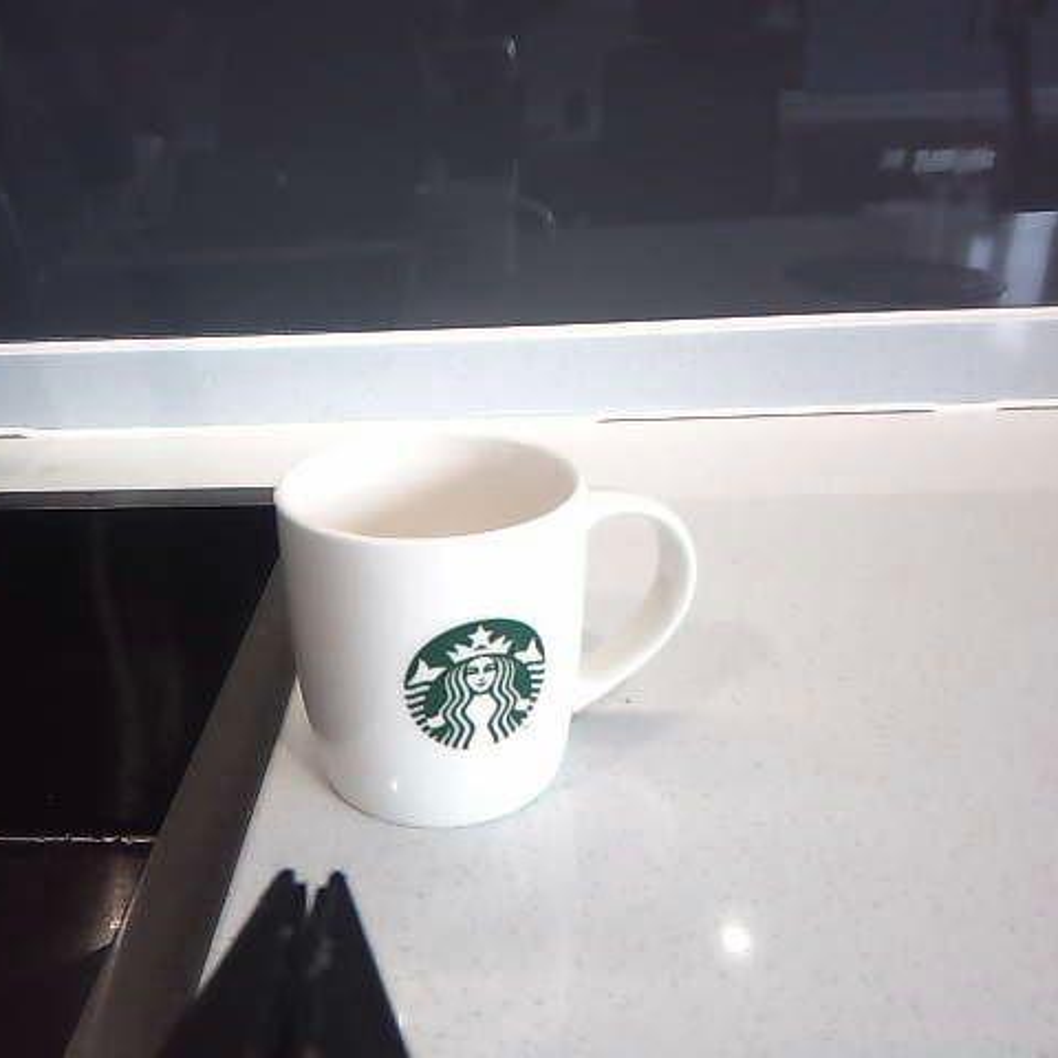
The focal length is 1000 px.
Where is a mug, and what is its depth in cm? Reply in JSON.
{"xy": [455, 629], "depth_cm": 25.2}
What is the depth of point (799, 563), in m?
0.415
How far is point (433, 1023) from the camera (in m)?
0.217
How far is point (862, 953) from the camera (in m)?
0.229
